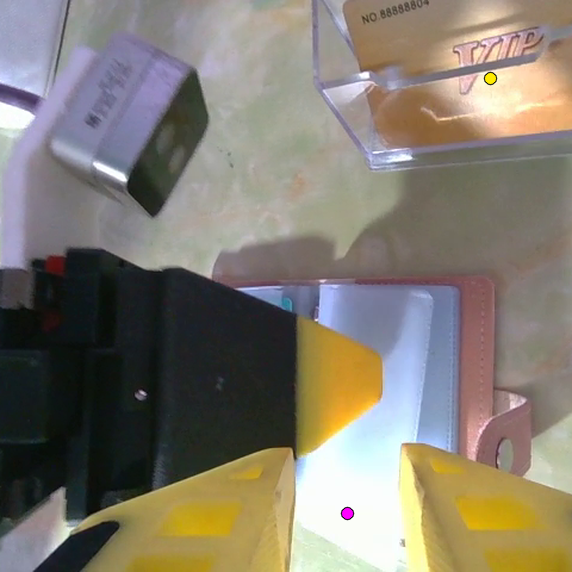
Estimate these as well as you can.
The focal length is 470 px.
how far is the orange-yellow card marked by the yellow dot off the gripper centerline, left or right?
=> right by 4.9 centimetres
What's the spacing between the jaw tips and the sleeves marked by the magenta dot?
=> approx. 11.0 centimetres
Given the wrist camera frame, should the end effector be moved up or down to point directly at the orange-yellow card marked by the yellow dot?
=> up
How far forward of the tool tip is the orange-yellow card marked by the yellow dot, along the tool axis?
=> approx. 10.1 centimetres
